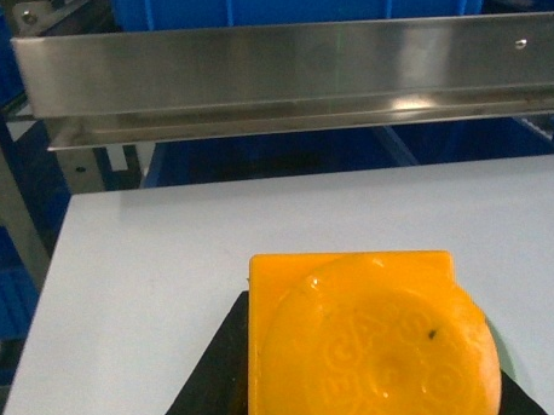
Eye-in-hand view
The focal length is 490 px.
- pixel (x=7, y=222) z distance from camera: 0.632 metres
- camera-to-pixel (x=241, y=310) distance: 0.081 metres
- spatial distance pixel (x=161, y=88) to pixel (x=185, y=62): 0.032 metres
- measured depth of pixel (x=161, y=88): 0.413 metres
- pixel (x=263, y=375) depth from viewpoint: 0.067 metres
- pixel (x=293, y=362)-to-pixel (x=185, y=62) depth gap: 0.337 metres
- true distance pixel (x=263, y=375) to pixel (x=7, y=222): 0.661 metres
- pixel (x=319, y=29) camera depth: 0.397 metres
